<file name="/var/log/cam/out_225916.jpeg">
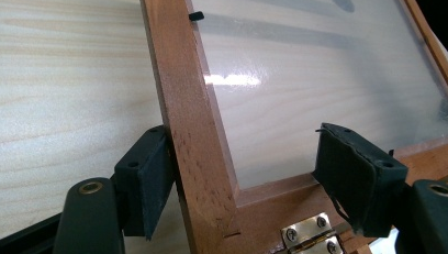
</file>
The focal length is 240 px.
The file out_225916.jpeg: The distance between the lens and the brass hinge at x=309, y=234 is 8 cm.
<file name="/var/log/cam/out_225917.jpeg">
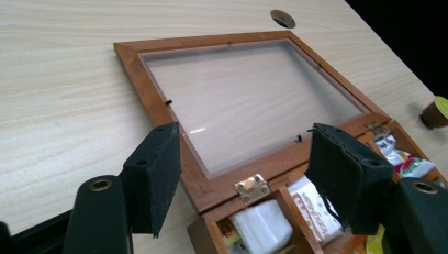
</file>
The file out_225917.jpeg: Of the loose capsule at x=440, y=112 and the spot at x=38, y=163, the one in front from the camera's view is the spot at x=38, y=163.
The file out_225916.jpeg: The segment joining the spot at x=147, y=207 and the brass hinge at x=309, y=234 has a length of 5 cm.
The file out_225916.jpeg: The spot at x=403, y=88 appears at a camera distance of 28 cm.
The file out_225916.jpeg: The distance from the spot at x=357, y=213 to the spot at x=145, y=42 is 15 cm.
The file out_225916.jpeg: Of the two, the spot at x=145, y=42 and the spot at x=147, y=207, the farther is the spot at x=145, y=42.
